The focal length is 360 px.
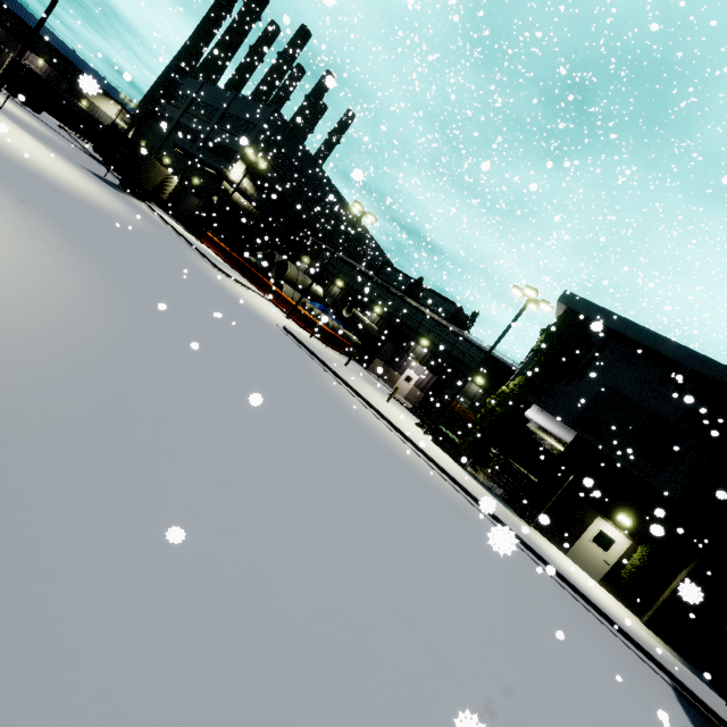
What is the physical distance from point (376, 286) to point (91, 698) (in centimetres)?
3592

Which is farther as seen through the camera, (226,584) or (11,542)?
(226,584)

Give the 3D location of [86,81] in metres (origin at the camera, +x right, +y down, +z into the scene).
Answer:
(-2.27, -2.31, 2.98)

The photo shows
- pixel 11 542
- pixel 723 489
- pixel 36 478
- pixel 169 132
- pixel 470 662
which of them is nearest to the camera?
pixel 11 542

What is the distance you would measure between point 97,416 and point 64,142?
44.0 m

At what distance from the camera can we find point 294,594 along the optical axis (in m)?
4.03

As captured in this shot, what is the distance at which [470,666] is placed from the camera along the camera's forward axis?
16.6ft

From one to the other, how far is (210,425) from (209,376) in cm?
215

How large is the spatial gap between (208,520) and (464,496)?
1241 cm

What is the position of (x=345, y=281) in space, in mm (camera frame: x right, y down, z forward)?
(-1869, -8744, 38594)

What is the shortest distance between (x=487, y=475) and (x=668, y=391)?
1101 cm

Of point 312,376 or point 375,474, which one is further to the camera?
point 312,376

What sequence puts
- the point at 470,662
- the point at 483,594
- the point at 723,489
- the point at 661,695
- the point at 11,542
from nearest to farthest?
the point at 11,542 < the point at 470,662 < the point at 483,594 < the point at 661,695 < the point at 723,489

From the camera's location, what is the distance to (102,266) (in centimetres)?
967

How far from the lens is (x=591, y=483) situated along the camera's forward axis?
589 cm

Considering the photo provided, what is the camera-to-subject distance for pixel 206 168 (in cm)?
3678

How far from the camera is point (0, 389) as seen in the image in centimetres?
382

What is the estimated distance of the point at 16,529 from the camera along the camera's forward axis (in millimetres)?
2748

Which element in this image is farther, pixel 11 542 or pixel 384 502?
pixel 384 502

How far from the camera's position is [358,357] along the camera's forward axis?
35.2 m

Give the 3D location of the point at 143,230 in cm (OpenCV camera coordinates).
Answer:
(-1200, -729, 1984)

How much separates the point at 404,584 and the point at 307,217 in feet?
150

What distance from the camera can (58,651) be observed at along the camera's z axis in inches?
90.4
